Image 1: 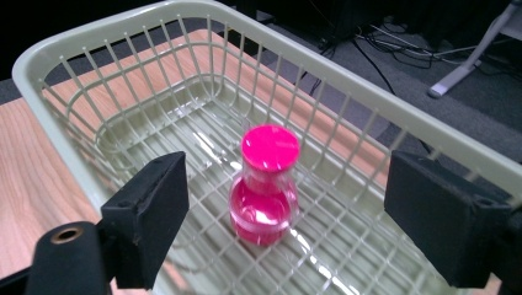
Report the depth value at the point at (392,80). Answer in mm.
~1477 mm

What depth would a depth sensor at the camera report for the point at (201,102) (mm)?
~389 mm

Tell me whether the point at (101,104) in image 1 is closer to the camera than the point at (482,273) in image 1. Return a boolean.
False

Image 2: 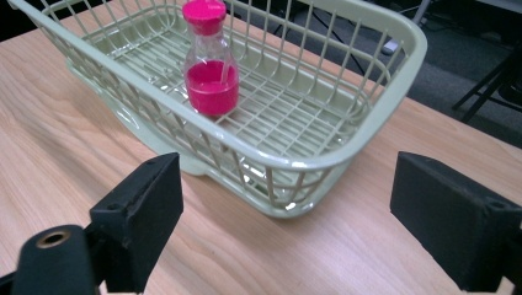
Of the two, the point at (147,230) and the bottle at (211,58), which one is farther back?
The bottle at (211,58)

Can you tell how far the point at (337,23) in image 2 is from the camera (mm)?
~1712 mm

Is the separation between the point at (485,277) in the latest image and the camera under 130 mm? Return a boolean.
True

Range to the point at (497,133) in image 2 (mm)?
~1168 mm

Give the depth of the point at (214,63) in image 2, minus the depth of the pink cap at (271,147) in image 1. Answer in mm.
96 mm

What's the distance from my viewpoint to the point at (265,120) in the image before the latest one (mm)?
~356 mm

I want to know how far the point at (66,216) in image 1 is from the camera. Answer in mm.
~309 mm

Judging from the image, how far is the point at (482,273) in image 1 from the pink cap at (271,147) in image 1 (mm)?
~137 mm

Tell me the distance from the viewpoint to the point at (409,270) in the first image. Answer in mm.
~260 mm

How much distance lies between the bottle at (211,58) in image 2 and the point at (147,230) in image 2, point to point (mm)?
~244 mm

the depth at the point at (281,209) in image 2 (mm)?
~247 mm

